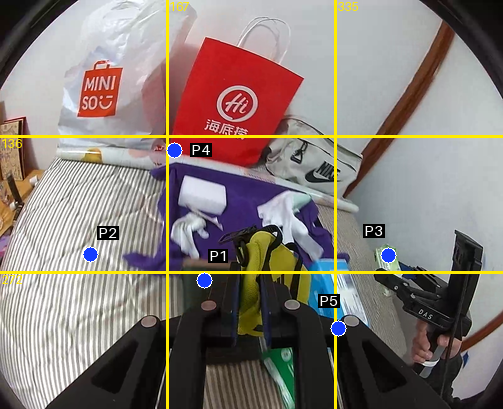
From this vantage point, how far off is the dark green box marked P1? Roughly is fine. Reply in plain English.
Seen from the camera, the dark green box marked P1 lies at a depth of 20 cm.
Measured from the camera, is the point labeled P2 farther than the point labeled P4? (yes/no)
No
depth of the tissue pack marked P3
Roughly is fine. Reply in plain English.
The range from the camera to the tissue pack marked P3 is 21 cm.
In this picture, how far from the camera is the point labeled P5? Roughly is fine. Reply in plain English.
The camera sees the point labeled P5 at a depth of 6 cm.
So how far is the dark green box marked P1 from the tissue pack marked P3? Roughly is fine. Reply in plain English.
The actual distance between the dark green box marked P1 and the tissue pack marked P3 is close to 24 cm.
